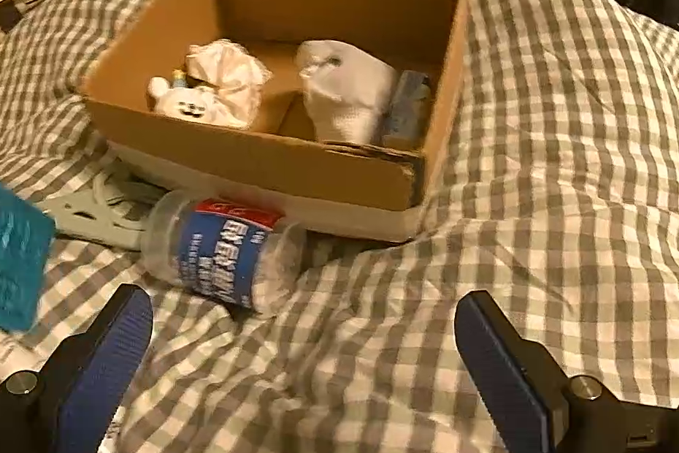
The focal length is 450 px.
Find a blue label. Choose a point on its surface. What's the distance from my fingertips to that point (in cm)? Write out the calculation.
Where the fingertips would meet: pixel (308, 295), depth: about 12.9 cm
Blue label: pixel (222, 239), depth: about 25.3 cm
Ahead = object depth - fingertip depth = 25.3 - 12.9 = 12.4 cm
Right of the fingertips: about -4.8 cm
Down from the fingertips: about 0.3 cm
Straight-line distance = sqrt(ahead^2 + right^2 + down^2) = sqrt(12.4^2 + (-4.8)^2 + 0.3^2) = 13.3 cm
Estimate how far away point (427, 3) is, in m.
0.326
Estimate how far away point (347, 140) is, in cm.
29.0
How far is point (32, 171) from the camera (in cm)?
28.5
